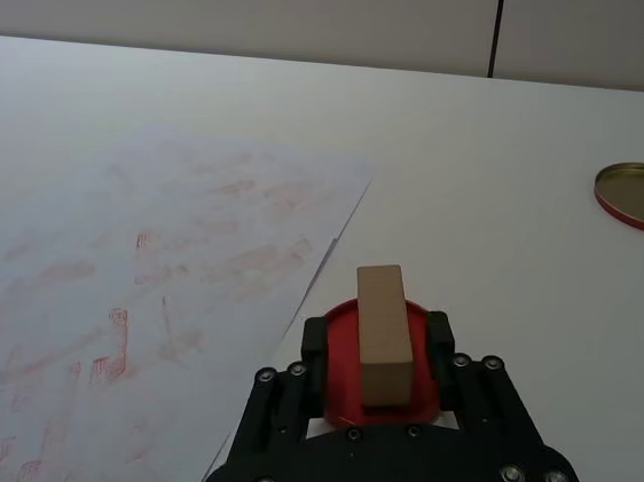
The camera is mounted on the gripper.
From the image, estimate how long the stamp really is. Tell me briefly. Best guess, 5.1 centimeters.
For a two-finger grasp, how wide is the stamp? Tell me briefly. Approximately 1.8 centimeters.
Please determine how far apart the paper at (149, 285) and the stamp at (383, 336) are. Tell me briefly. About 14.7 centimeters, straight-line.
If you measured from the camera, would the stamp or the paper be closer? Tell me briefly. Going with the stamp.
